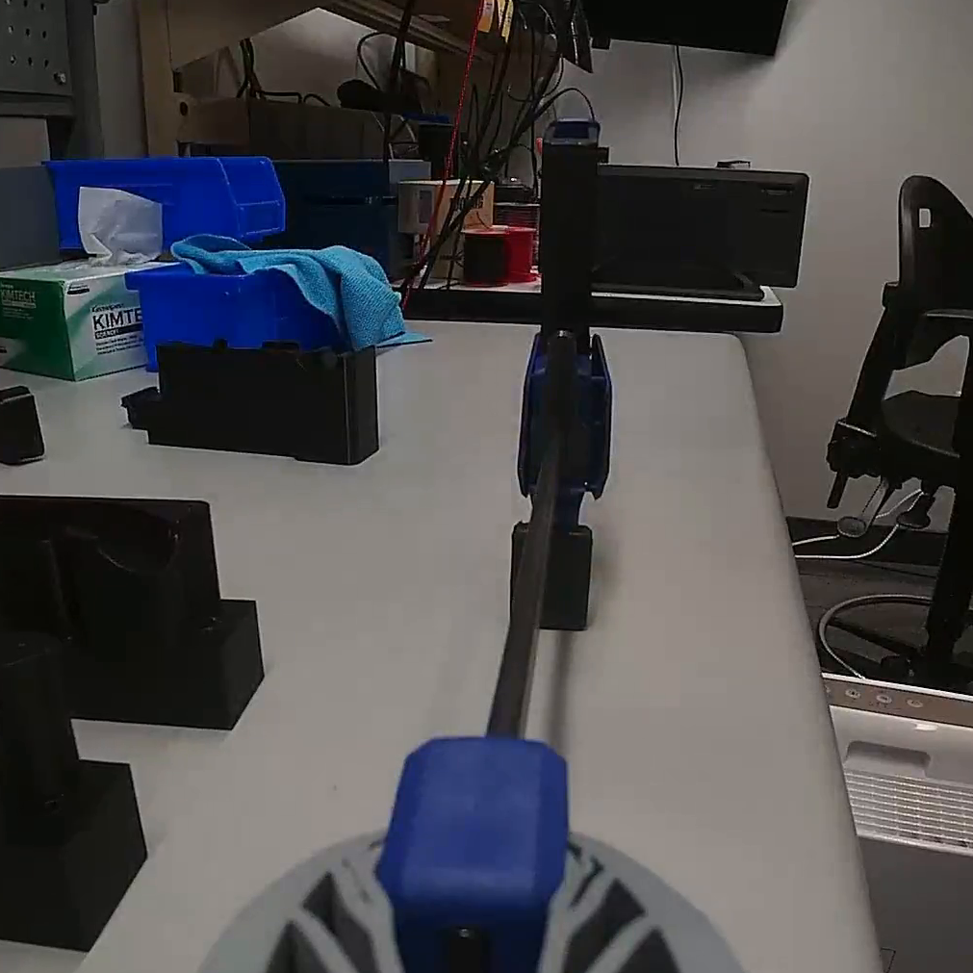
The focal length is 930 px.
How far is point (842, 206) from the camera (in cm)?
230.5
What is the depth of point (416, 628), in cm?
32.4
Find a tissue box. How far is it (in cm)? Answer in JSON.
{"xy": [64, 322], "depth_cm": 67.1}
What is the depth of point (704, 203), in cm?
108.0
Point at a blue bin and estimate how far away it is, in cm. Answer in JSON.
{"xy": [193, 310], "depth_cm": 67.5}
